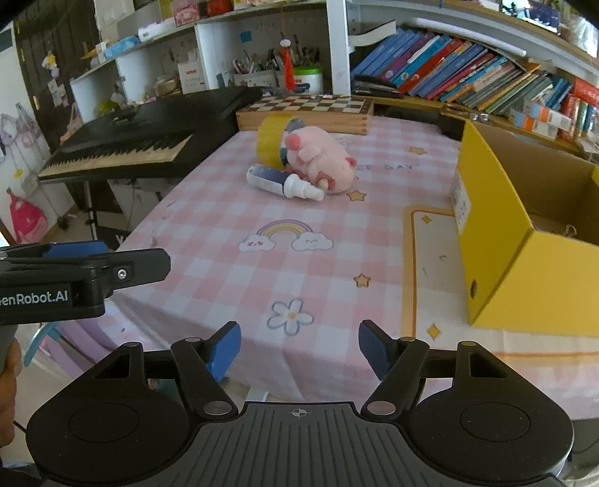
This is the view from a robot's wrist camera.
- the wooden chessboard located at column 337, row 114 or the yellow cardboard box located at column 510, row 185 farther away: wooden chessboard
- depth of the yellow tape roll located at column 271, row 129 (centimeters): 37
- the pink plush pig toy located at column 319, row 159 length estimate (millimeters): 104
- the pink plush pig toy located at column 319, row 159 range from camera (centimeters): 34
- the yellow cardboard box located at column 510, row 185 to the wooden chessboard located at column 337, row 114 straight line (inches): 16
